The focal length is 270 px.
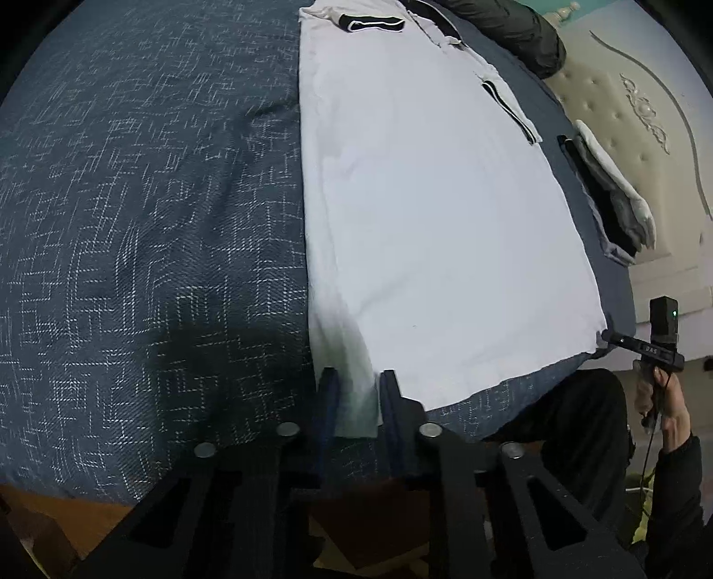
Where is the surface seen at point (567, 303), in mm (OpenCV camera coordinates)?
(277, 1, 283)

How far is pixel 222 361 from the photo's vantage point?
0.352 ft

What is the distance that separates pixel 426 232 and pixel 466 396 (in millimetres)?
117

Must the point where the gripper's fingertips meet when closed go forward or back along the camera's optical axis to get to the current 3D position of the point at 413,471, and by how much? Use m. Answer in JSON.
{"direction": "back", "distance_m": 0.072}

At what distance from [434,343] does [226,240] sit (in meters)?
0.133

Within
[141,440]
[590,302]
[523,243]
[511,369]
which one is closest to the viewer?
[141,440]

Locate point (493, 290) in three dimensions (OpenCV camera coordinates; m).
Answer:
(0.112, -0.010, 0.206)

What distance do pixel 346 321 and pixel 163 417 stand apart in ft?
0.325

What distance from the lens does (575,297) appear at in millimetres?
304

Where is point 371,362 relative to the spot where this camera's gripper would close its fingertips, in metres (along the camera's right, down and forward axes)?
(0.008, -0.002, 0.014)

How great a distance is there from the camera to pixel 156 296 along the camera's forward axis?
0.098m

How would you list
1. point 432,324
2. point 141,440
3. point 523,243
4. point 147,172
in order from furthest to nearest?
point 523,243 → point 432,324 → point 147,172 → point 141,440

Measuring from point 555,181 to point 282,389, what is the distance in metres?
0.553

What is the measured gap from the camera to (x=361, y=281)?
0.498 feet

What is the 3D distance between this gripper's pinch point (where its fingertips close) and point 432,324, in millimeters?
65

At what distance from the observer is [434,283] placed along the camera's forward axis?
177 mm

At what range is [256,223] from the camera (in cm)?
12.7

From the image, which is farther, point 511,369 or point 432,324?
point 511,369

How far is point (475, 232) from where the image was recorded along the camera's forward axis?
0.211m

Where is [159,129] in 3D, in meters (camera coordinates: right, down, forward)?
(-0.118, -0.103, 0.107)

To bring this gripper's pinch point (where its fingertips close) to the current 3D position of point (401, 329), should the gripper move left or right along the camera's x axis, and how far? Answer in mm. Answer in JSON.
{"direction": "right", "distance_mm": 26}

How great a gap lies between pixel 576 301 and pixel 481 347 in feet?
0.838

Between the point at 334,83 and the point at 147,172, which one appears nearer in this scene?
the point at 147,172

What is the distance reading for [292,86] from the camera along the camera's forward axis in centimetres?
15.7

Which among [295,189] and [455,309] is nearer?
[295,189]

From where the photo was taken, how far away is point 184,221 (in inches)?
4.24

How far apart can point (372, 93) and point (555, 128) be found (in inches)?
30.25
